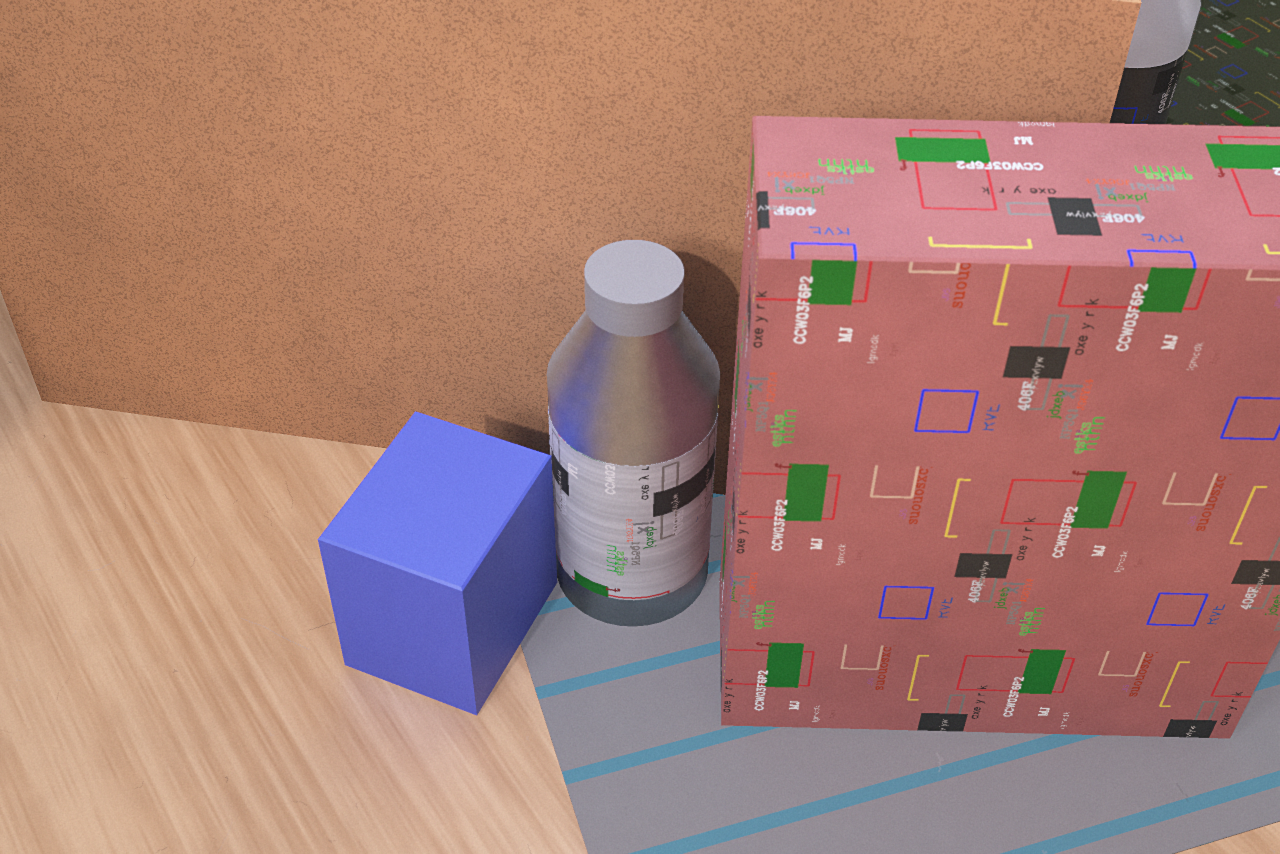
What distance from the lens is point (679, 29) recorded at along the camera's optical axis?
0.451 m

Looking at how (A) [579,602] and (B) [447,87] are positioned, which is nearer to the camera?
(B) [447,87]

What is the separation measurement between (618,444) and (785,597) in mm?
69

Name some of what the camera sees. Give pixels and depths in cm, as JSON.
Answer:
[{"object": "box", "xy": [442, 560], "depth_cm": 47.7}]

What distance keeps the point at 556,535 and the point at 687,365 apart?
0.310 feet

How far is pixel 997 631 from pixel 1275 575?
82 mm

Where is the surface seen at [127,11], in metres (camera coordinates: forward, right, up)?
(0.481, -0.159, 0.129)

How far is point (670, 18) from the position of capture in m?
0.449

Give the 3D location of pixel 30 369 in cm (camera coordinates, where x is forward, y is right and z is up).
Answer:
(60.9, -24.0, 2.3)

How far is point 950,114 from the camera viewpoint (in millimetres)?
455

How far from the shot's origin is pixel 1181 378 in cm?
39.8

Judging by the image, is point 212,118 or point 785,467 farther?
point 212,118

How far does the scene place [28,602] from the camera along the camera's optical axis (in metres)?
0.551

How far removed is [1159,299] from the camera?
0.379 m

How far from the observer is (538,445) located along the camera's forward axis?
58.8cm

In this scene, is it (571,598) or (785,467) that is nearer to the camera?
(785,467)

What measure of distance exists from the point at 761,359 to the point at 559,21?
130 mm

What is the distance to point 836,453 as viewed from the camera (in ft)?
1.380
